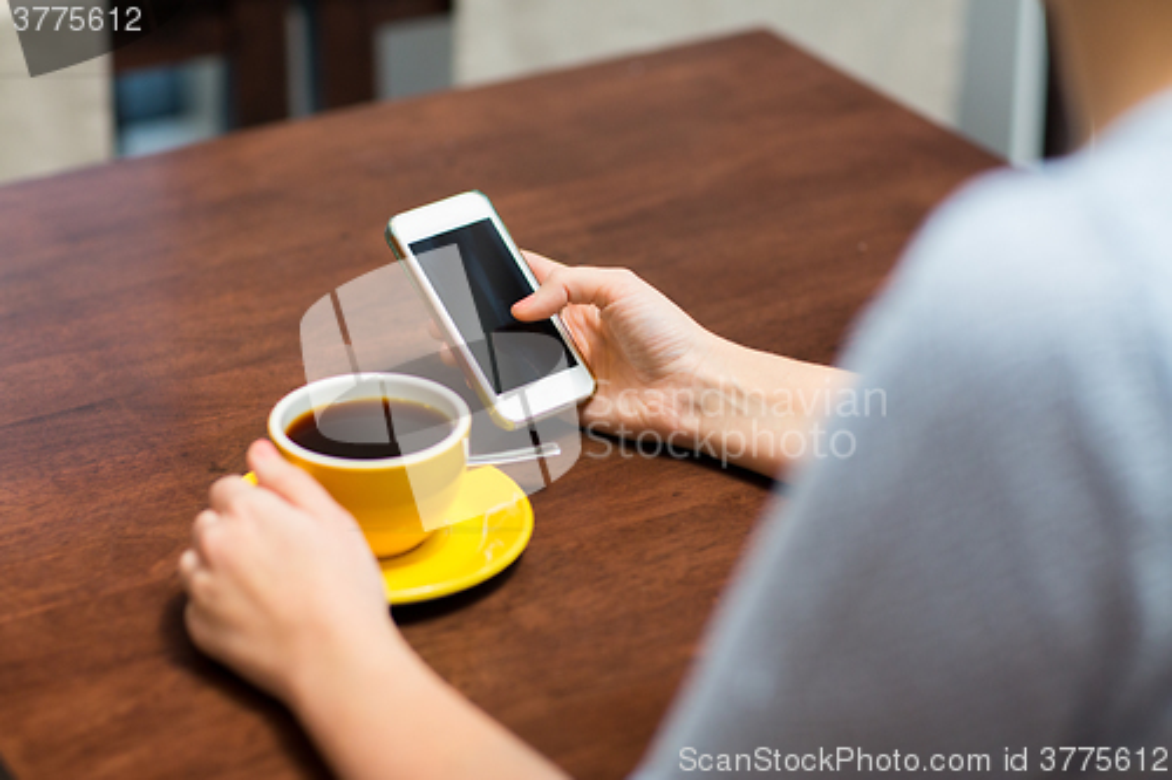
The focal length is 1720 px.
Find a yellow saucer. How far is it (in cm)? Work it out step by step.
Pixel: (462, 542)
Edges: (387, 591), (528, 500)
Apparent size = √((528 − 387)² + (591 − 500)²) = 168 px
True size ≈ 7.7 cm
Distance = focal length × true size ÷ apparent size = 1720 × 7.7 ÷ 168 = 78.8 cm
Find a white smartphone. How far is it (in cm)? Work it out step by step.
Pixel: (484, 305)
Edges: (423, 207), (554, 413)
Apparent size = √((554 − 423)² + (413 − 207)²) = 244 px
True size ≈ 12.5 cm
Distance = focal length × true size ÷ apparent size = 1720 × 12.5 ÷ 244 = 88.1 cm
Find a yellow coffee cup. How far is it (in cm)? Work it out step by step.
Pixel: (383, 479)
Edges: (296, 390), (446, 511)
Apparent size = √((446 − 296)² + (511 − 390)²) = 193 px
True size ≈ 8.5 cm
Distance = focal length × true size ÷ apparent size = 1720 × 8.5 ÷ 193 = 75.8 cm
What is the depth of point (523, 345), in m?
0.880
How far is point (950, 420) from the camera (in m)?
0.579
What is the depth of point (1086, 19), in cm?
64.8
